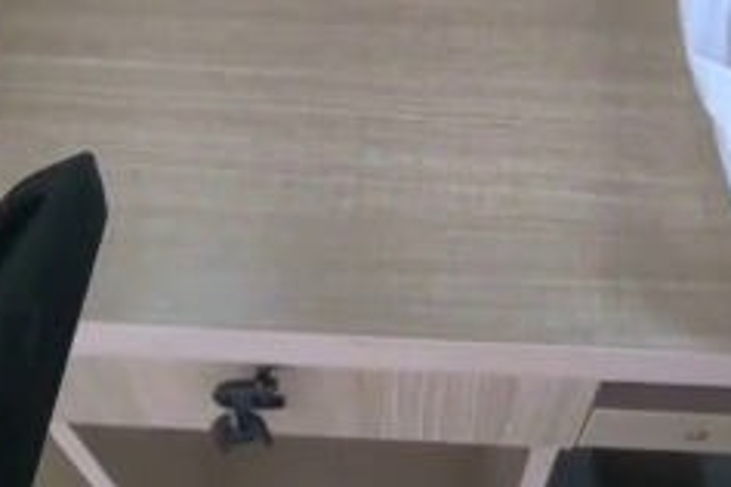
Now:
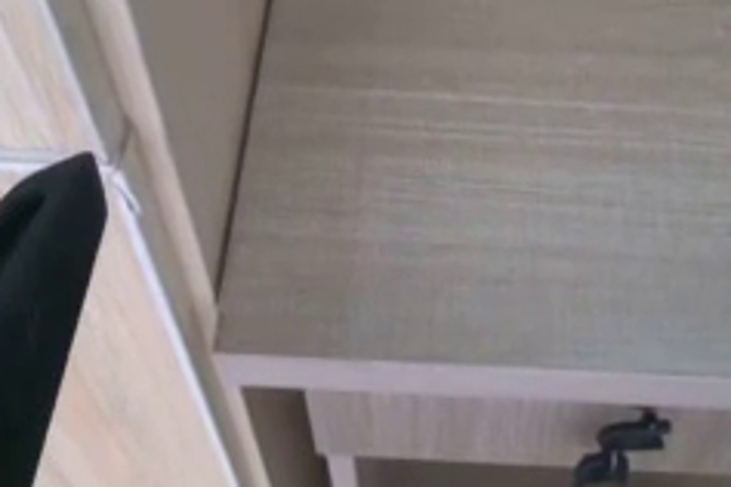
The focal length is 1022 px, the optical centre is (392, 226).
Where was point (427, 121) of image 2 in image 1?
[65, 86]
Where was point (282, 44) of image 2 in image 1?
out of view
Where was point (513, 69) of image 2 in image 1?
[163, 35]
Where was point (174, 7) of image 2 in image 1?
out of view
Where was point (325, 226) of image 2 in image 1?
out of view
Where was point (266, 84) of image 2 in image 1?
out of view
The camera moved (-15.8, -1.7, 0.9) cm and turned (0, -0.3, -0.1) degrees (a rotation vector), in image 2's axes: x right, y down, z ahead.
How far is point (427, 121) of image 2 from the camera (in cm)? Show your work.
Same point in image 1: (65, 86)
Lens distortion: small
With the camera's turn undone = (65, 86) rotated by (0, 0.3, 0.1) degrees = (71, 86)
Disparity in x = 71 - 427 = -356 px
Pixels from centre = 71 - 392 = -321 px
Depth = (focal length × move right - pixels from centre × move ahead) / disparity = (1022 × (-15.8) - (-321) × 0.9) / (-356) = (-16147.6 - (-288.9)) / (-356) = -15858.7 / (-356) = 44.5 cm
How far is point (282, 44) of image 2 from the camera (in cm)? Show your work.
Same point in image 1: out of view, so can't triangulate
Depth ≈ 46.6 cm
